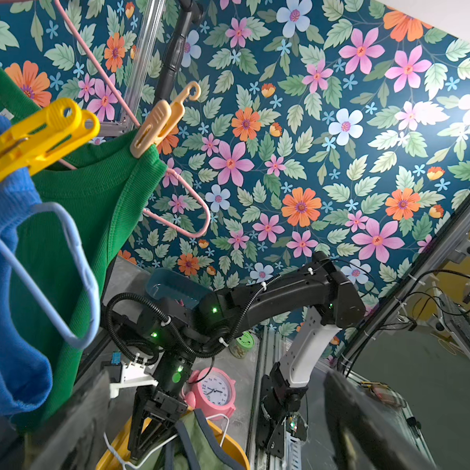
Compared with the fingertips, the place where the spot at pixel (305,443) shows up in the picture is lower.
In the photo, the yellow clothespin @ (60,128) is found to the left of the gripper.
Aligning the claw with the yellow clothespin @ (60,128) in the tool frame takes 69 millimetres left and 76 millimetres up.
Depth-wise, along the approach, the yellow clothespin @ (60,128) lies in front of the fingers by 58 millimetres.
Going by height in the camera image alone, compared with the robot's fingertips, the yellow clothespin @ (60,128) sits higher.
